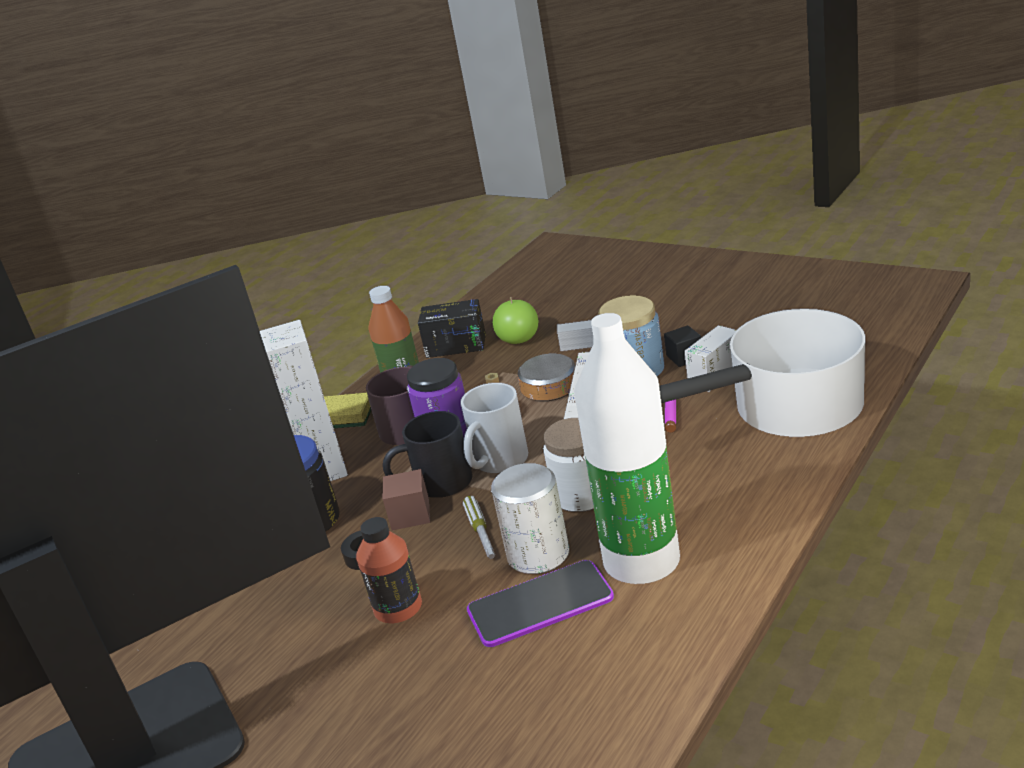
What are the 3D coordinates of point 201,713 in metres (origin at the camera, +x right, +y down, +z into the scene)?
(-0.327, 0.347, 1.175)

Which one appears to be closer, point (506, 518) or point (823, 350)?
point (506, 518)

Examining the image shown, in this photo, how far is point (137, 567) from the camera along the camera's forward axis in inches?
42.42

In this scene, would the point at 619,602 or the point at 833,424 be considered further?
the point at 833,424

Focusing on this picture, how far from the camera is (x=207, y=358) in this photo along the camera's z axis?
1.035 m

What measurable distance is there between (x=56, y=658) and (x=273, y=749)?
23.3 centimetres

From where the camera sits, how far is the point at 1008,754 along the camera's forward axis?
6.290ft

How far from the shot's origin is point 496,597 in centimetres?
125.3

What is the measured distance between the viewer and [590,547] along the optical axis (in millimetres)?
1312

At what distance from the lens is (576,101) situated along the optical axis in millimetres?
4534

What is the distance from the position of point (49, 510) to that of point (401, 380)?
0.668 metres

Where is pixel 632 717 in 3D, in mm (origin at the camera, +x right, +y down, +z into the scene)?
(117, 323, 1082)

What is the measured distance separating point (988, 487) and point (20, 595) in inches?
84.68

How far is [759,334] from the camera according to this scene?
1527mm

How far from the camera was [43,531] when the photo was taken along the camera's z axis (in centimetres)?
101.6

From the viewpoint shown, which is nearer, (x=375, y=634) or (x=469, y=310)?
(x=375, y=634)

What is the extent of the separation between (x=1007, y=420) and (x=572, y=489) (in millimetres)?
1782

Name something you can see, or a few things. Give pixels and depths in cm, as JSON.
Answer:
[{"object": "mug", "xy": [493, 430], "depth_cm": 143.9}, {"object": "can", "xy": [530, 518], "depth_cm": 124.3}]
